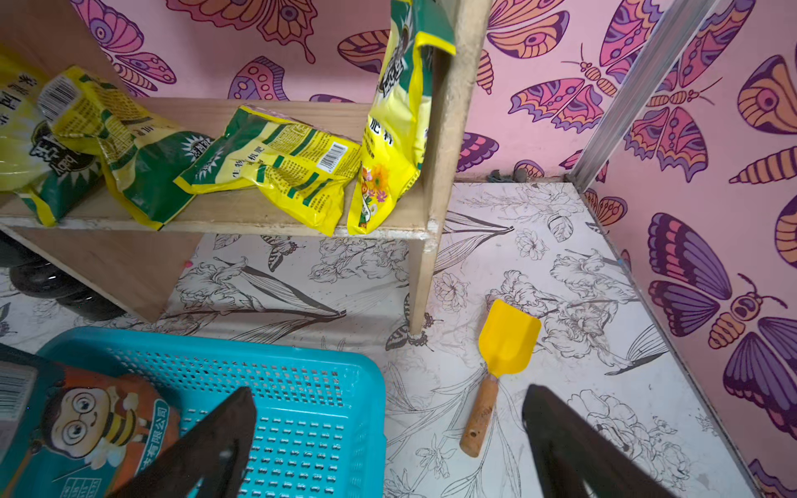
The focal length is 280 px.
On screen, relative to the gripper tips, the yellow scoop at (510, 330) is higher.
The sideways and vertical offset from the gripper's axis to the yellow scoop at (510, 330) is 0.166m to the right and 0.190m down.
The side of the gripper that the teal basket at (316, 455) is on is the left.
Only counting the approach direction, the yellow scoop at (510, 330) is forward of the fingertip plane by 0.241m.
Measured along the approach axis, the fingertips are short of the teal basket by 0.120m.
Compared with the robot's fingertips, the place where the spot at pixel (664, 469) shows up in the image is lower.
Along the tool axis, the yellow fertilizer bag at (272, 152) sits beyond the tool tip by 0.200m.
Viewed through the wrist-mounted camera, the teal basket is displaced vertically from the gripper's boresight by 0.253m down.
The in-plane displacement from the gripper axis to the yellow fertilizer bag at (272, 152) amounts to 0.111m to the left and 0.043m up.
